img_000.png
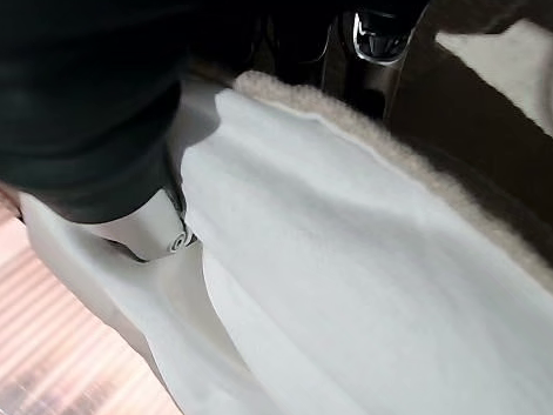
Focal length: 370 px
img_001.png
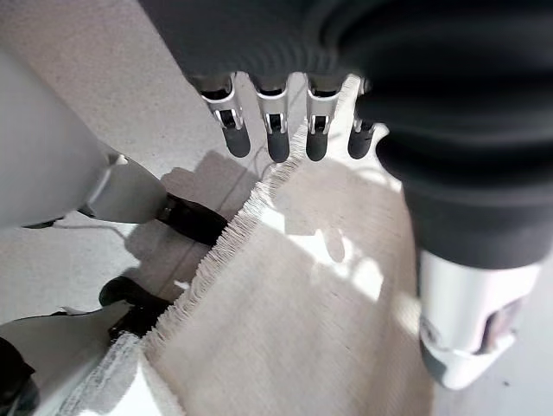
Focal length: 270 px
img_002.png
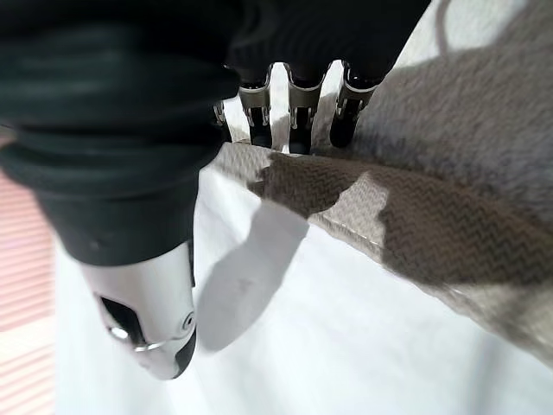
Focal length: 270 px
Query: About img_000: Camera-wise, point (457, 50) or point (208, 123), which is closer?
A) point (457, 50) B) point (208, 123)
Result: B
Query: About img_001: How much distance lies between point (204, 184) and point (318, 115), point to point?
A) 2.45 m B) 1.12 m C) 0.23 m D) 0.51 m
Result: D
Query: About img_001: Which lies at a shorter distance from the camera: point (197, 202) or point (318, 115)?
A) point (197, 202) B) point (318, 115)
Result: B
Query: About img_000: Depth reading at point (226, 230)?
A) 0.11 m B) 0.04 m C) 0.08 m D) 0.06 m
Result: C
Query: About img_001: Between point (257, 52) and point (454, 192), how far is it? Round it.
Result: 0.06 m.
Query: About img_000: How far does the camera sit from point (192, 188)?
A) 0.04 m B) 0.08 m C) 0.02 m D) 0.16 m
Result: B
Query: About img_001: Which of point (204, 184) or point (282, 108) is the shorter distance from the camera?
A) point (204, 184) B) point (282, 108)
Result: B
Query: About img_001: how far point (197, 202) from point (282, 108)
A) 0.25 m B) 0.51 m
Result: B
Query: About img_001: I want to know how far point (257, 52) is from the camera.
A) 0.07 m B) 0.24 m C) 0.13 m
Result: A
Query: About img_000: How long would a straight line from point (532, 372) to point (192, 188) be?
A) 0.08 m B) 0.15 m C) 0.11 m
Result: A
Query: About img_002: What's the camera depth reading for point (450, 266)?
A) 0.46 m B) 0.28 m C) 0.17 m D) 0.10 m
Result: D
